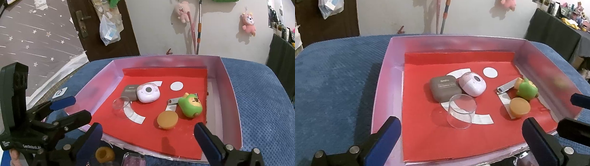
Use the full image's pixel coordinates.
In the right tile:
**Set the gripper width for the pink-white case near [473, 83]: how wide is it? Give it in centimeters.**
4 cm

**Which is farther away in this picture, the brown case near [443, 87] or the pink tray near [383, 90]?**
the brown case

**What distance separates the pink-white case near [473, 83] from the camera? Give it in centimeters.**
24 cm

